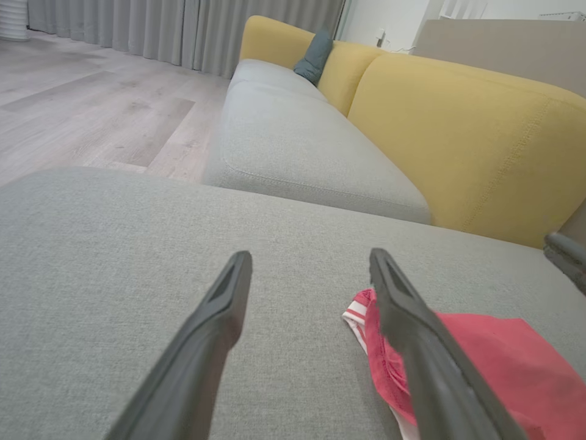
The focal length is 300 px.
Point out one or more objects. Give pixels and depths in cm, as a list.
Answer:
- garment [505, 366]: 22.8 cm

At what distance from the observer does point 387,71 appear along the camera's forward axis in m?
1.260

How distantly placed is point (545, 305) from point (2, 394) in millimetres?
566

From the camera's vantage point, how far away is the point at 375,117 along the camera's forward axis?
127.8 cm

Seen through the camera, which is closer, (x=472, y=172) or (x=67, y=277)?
(x=67, y=277)

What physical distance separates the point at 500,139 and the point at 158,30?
361.9 centimetres

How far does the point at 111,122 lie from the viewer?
1.523 meters

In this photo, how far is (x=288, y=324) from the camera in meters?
0.257

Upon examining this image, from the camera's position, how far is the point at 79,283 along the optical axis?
0.248 metres

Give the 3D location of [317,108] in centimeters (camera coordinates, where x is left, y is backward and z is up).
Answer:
(-10.4, -128.9, 47.5)

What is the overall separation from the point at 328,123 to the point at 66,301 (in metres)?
0.992

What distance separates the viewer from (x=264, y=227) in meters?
0.380

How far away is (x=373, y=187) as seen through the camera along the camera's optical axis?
710mm

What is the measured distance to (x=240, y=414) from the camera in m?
0.192

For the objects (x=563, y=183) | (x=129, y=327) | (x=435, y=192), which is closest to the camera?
(x=129, y=327)

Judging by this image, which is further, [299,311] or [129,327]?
[299,311]

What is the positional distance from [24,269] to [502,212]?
84.2 centimetres

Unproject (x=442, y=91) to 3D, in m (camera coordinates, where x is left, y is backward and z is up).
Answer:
(-0.448, -0.881, 0.387)
